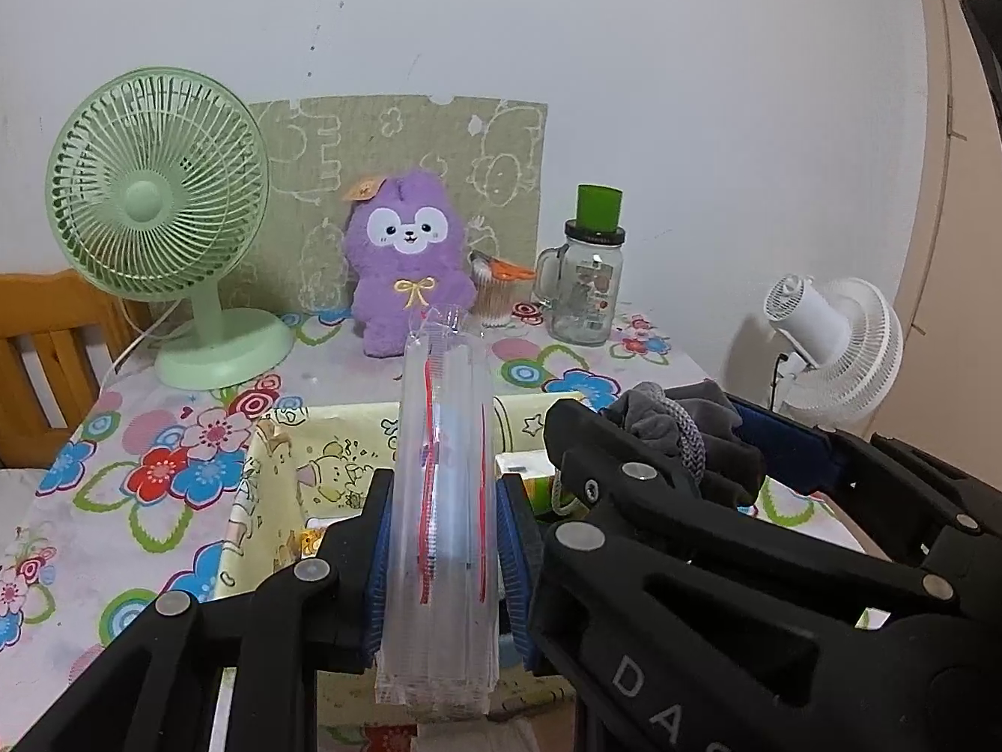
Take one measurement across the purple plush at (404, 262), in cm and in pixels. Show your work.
Real size ≈ 12.2 cm
Edges: (356, 271), (462, 252)
Size in the image = √((462 - 356)² + (271 - 252)²) = 108 px
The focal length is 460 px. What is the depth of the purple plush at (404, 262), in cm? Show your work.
Distance = focal length × real size / size in the image = 460 × 12.2 / 108 = 52.0 cm
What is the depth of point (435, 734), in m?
0.170
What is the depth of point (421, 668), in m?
0.077
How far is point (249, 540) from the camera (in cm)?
18.5
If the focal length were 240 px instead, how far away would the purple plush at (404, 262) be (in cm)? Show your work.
Distance = focal length × real size / size in the image = 240 × 12.2 / 108 = 27.1 cm
